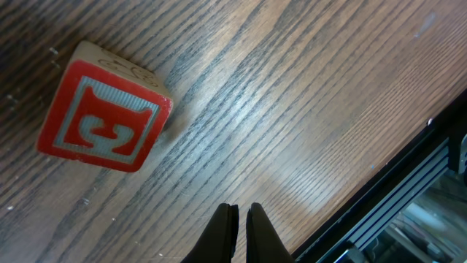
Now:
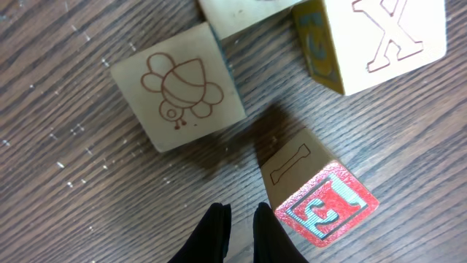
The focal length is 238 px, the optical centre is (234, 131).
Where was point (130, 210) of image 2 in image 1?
out of view
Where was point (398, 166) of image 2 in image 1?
[224, 74]
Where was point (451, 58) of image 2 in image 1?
out of view
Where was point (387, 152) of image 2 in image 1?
[209, 58]
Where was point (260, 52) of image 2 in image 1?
out of view
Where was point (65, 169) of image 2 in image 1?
out of view
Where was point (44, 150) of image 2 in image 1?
out of view
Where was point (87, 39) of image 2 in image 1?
out of view
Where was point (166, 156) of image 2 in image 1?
out of view
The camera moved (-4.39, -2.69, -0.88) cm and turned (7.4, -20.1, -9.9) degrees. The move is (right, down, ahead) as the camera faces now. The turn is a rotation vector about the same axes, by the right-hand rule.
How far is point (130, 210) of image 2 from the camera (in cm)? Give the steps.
Match in image 1: out of view, so can't triangulate
Depth by eye ≈ 11.9 cm
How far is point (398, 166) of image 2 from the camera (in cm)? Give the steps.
Match in image 1: (224, 74)
Lens distortion: small
Corrected for the turn = (224, 74) rotated by (-7.4, 20.1, 9.9) degrees = (317, 110)
Disparity in x = 317 - 398 = -81 px
Pixels from centre = 317 - 234 = 83 px
Depth = (focal length × move right - pixels from centre × move ahead) / disparity = (238 × (-4.39) - 83 × (-0.88)) / (-81) = (-1044.82 - (-73.04)) / (-81) = -971.78 / (-81) = 12.0 cm
